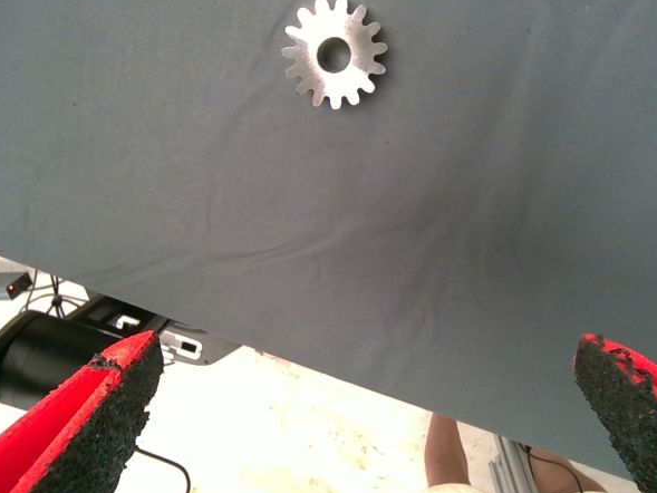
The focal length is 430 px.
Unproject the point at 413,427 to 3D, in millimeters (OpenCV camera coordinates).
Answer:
(325, 694, 1651)

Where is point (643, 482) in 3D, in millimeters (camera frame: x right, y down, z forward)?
(57, 43, 78)

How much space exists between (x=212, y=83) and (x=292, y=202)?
8.3 cm

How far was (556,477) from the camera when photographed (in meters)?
0.93

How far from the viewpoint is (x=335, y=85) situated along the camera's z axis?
202 mm

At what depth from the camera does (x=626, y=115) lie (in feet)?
0.73

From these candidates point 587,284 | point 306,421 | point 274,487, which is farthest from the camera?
point 274,487

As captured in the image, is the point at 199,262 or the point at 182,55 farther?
the point at 199,262

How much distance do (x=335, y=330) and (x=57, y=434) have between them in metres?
0.25

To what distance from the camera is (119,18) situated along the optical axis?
0.736ft

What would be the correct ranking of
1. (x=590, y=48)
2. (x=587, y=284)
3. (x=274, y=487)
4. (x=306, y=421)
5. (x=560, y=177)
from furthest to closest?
(x=274, y=487), (x=306, y=421), (x=587, y=284), (x=560, y=177), (x=590, y=48)

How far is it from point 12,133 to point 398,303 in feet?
0.89

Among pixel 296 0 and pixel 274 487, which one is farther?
pixel 274 487

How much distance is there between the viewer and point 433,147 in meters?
0.24

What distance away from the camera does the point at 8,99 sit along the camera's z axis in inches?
10.02

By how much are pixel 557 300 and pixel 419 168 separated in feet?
0.43

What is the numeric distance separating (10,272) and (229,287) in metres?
1.66

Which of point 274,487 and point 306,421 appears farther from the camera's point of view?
point 274,487

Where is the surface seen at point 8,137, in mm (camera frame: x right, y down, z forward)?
(-201, -68, 266)

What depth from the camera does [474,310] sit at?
0.29 metres

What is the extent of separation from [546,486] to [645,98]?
95.9 centimetres

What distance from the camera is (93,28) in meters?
0.23

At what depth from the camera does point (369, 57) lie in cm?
19.5
